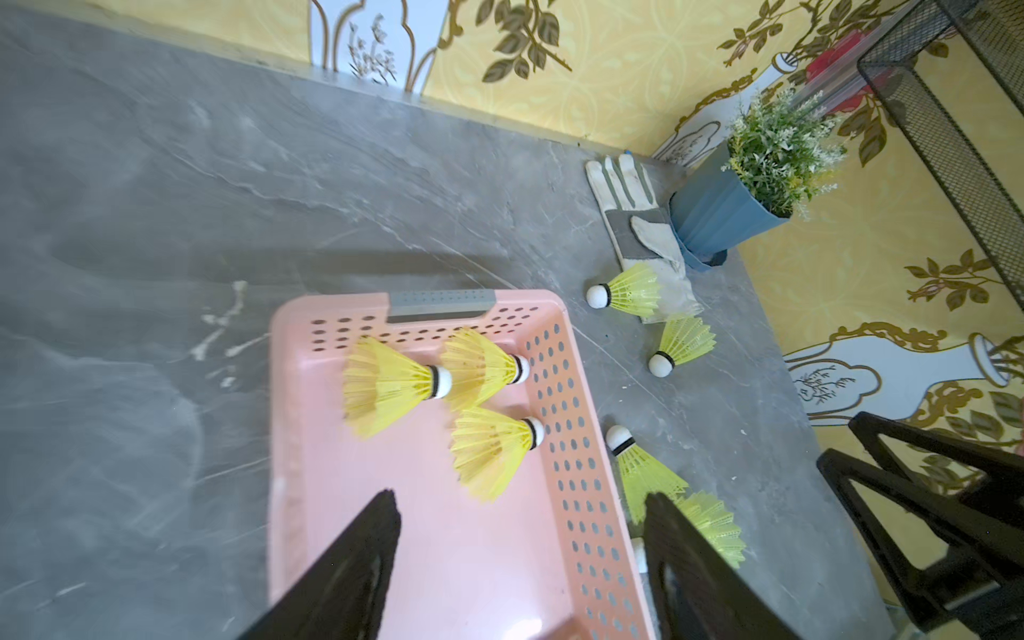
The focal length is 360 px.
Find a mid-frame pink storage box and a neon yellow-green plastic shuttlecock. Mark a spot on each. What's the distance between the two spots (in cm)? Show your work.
Mid-frame pink storage box: pixel (513, 567), depth ≈ 29.0 cm
Neon yellow-green plastic shuttlecock: pixel (492, 438), depth ≈ 28.7 cm
Gap in the image plane ≈ 10.1 cm
Depth gap = 29.0 − 28.7 = 0.3 cm
Total distance = √(gap in the image plane² + depth gap²) = √(10.1² + 0.3²) = 10.1 cm
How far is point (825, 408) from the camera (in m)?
0.607
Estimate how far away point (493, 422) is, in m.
0.286
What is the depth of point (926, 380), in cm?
50.9
